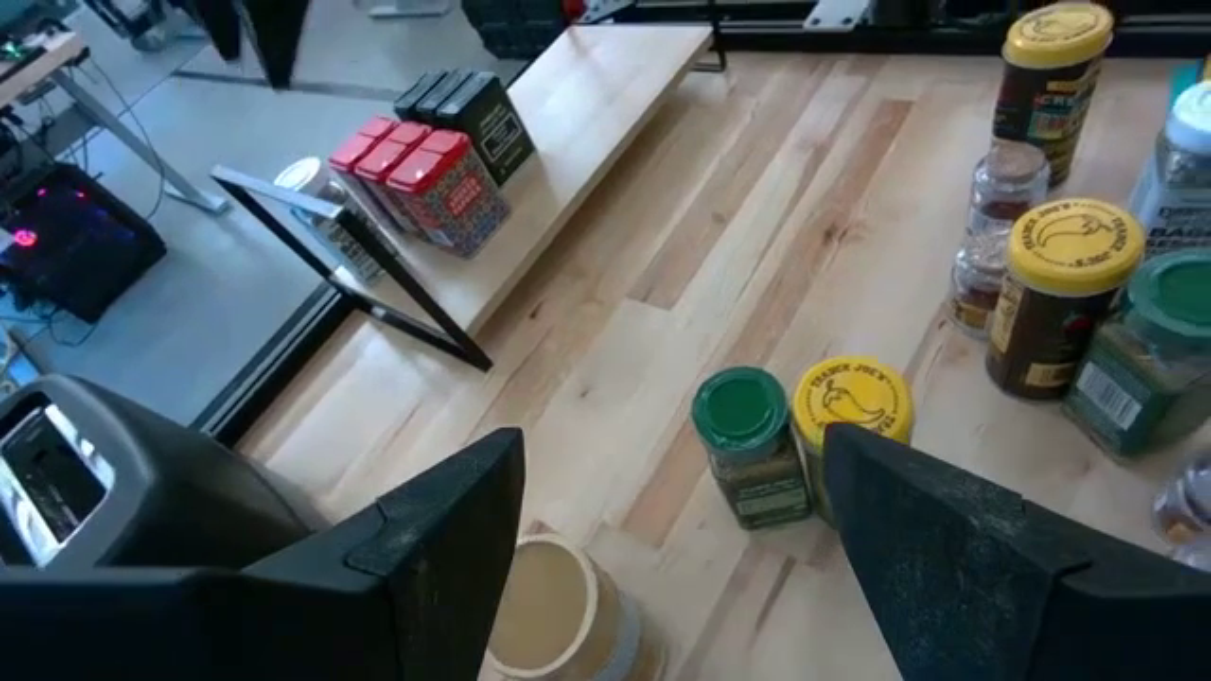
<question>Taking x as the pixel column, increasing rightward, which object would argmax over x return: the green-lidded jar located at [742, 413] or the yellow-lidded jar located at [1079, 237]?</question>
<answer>the yellow-lidded jar</answer>
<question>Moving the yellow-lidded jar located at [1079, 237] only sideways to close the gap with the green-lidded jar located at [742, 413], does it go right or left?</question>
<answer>left</answer>
